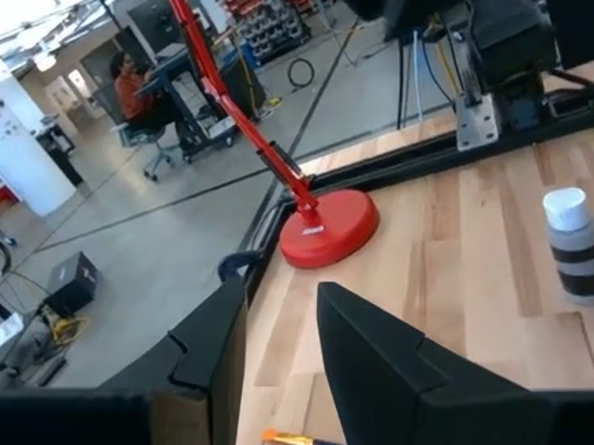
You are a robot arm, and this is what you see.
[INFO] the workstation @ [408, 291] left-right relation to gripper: right
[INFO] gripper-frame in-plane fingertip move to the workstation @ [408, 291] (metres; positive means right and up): (0.168, -0.177)
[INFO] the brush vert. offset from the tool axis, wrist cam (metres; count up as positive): -0.273
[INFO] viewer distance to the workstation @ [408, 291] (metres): 0.472
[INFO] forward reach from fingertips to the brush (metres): 0.223
